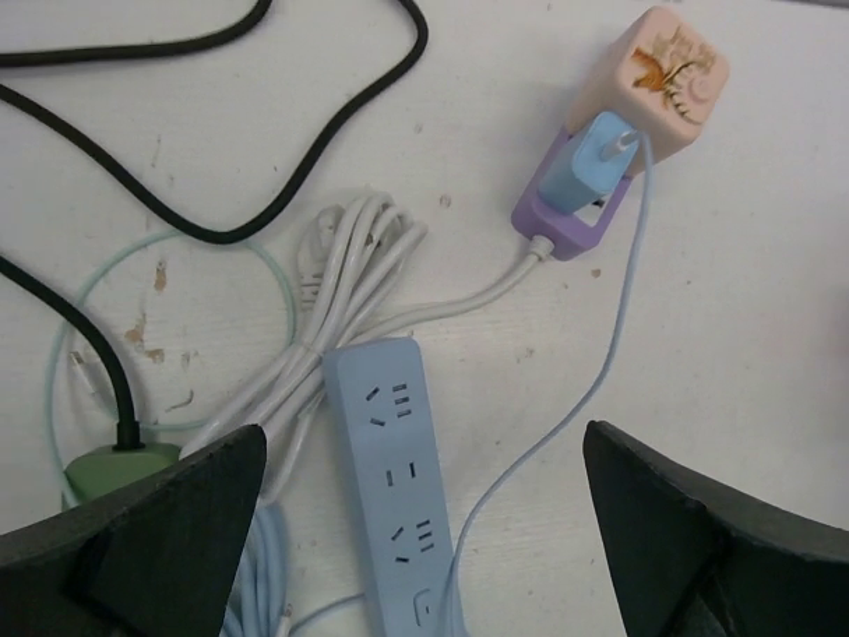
<question>Suppose the purple power strip at (573, 236) is pushed on its right side, camera view. Does it slide toward the blue power strip at (377, 391)?
A: no
B: yes</question>
<answer>B: yes</answer>
<question>Which side of the purple power strip at (573, 236) do I put my fingers on to slide it farther from the gripper, left or right, in the camera view?
A: right
B: left</question>
<answer>B: left</answer>
